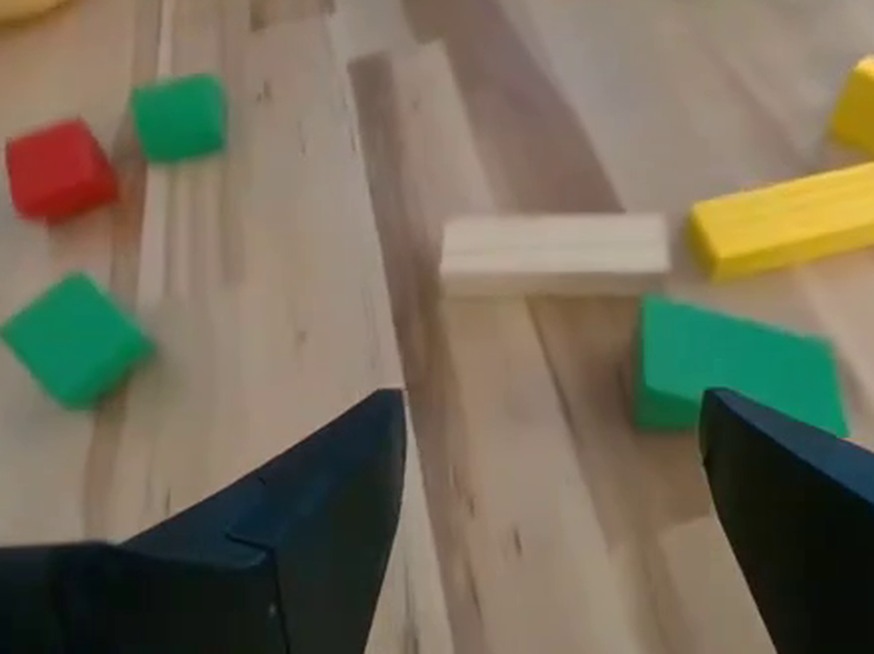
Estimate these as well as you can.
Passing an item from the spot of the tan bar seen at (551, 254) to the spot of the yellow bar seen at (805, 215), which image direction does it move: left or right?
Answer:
Right
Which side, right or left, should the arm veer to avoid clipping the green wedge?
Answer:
Left
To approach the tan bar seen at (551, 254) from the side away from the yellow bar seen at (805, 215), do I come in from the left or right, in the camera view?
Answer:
Left
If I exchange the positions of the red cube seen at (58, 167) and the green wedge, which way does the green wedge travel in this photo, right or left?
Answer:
Left
